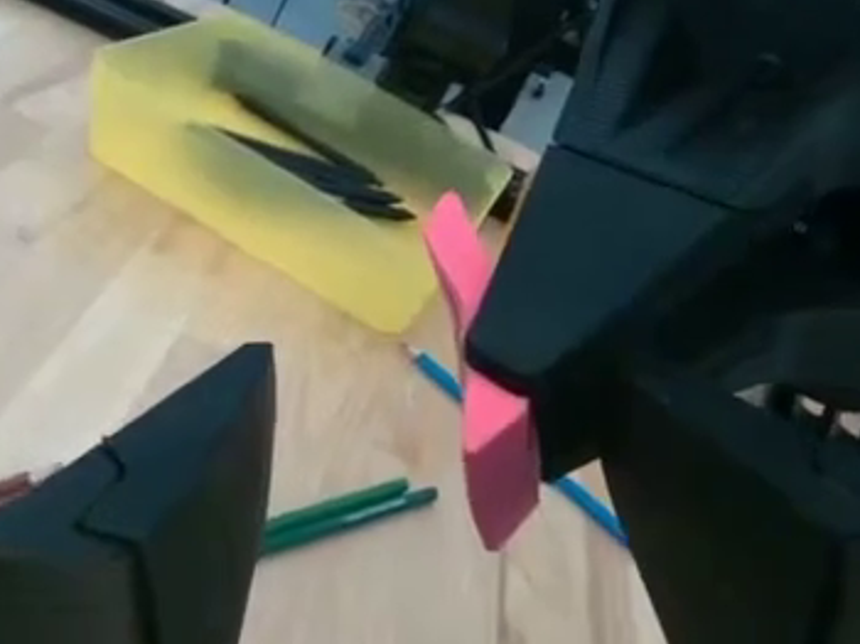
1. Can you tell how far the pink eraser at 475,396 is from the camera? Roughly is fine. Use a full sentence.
The estimated depth of the pink eraser at 475,396 from the camera is 10cm.
